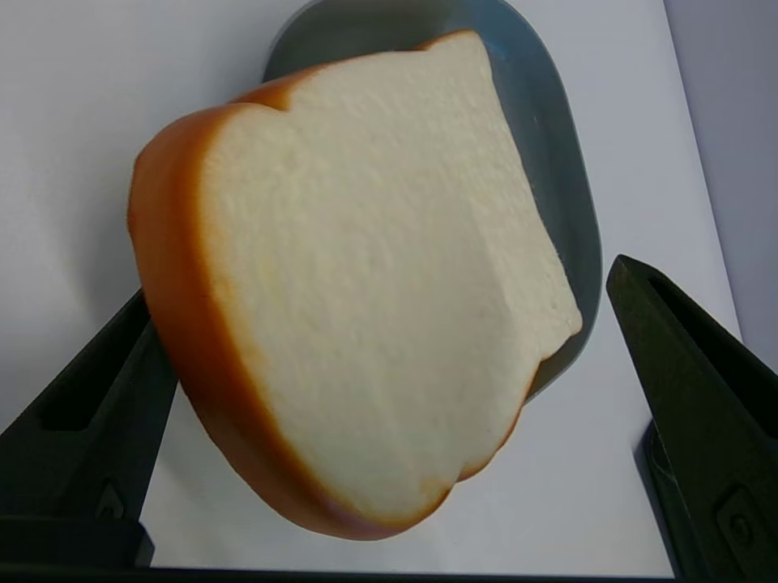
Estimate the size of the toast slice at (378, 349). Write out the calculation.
True size ≈ 9.8 cm
Edges: (281, 79), (436, 509)
Size in the image = √((436 - 281)² + (509 - 79)²) = 457 px
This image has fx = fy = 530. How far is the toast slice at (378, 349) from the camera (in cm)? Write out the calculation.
Depth = focal length × true size / size in the image = 530 × 9.8 / 457 = 11.4 cm
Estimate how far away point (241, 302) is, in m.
0.088
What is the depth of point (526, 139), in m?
0.231
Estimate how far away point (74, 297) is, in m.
0.128
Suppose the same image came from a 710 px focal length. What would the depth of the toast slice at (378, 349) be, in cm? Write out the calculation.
Depth = focal length × true size / size in the image = 710 × 9.8 / 457 = 15.2 cm
